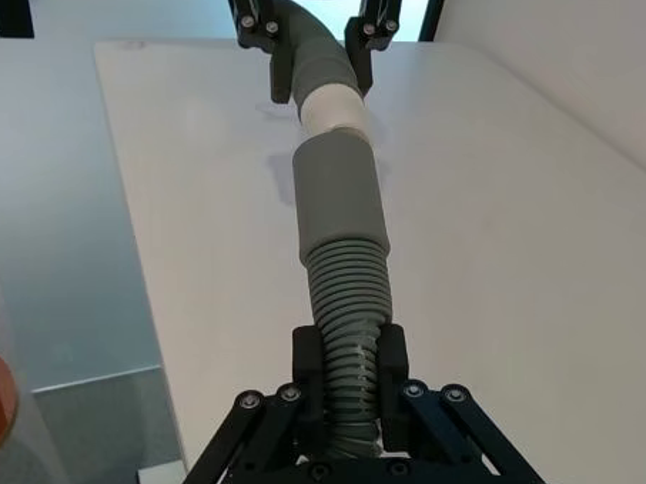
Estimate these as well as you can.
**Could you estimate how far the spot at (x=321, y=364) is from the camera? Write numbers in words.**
Seventeen centimetres.

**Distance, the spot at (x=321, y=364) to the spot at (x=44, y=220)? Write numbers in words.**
Ninety centimetres.

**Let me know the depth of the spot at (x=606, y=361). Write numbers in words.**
Thirty-six centimetres.

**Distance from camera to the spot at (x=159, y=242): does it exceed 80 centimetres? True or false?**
False.

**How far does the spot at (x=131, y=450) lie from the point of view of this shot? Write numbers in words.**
One hundred fourteen centimetres.

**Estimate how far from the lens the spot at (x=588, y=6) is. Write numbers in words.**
Sixty-eight centimetres.

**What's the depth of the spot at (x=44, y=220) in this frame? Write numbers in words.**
Ninety-four centimetres.

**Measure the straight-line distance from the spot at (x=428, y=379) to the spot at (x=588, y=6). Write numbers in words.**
Fifty-seven centimetres.

